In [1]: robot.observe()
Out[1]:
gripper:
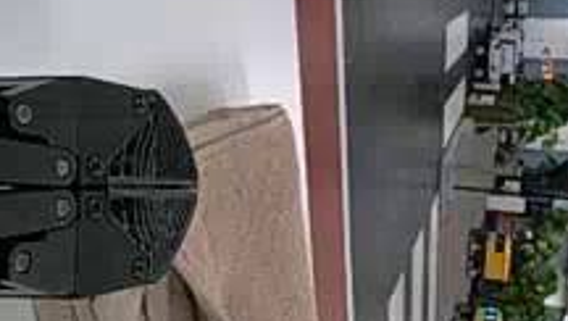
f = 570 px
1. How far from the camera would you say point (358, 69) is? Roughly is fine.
12 feet
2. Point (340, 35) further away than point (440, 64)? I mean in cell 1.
no
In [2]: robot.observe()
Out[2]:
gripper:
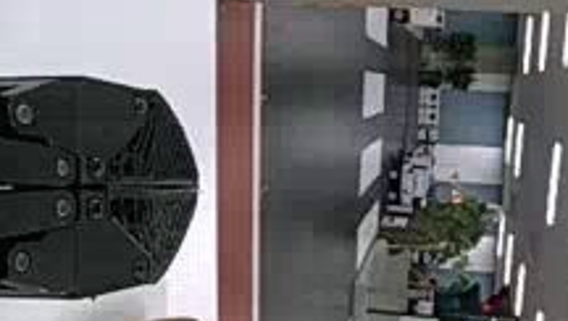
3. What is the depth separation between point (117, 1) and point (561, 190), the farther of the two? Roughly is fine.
24 feet
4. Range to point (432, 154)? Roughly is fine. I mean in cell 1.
20 feet
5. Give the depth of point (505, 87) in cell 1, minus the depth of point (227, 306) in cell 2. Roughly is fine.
20 feet
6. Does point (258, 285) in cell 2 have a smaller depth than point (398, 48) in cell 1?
yes
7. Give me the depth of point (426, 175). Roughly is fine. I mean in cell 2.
33 feet
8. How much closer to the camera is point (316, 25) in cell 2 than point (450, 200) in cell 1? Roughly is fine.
10 feet
